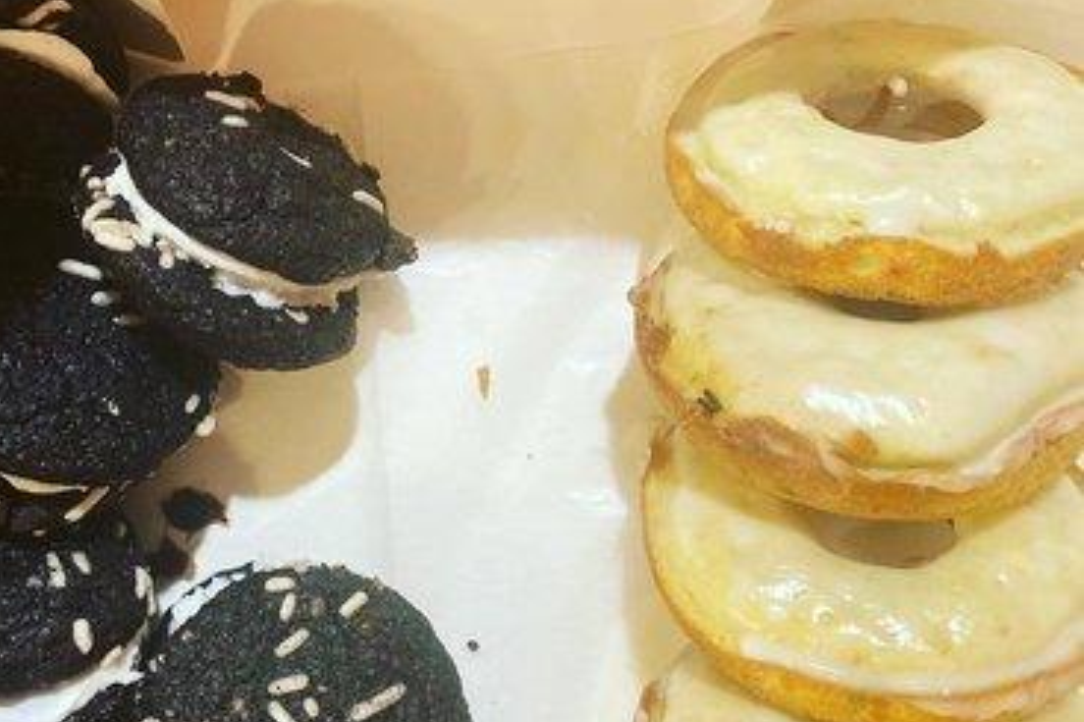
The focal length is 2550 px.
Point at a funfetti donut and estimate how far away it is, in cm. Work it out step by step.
Position in the image: (870, 390)
Edge pixels: (640, 349), (1082, 425)
Size in pixels = √((1082 − 640)² + (425 − 349)²) = 448 px
Physical size ≈ 7.6 cm
Distance from the camera = focal length × physical size ÷ size in pixels = 2550 × 7.6 ÷ 448 = 43.3 cm
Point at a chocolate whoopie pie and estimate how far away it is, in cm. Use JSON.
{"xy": [7, 355], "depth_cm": 47.9}
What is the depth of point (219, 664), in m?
0.492
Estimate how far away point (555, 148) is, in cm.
52.8
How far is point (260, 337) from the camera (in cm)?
48.2
